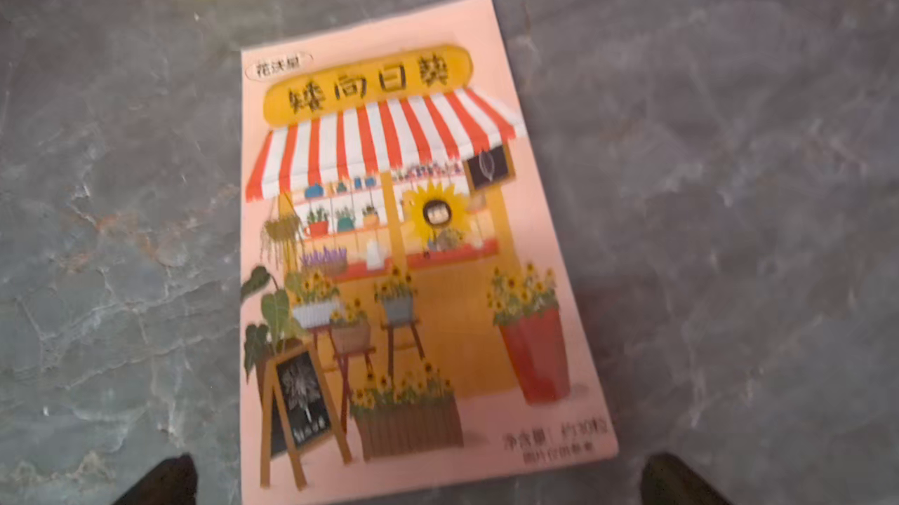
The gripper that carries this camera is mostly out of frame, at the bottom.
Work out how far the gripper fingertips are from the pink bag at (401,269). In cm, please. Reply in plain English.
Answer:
Approximately 8.1 centimeters.
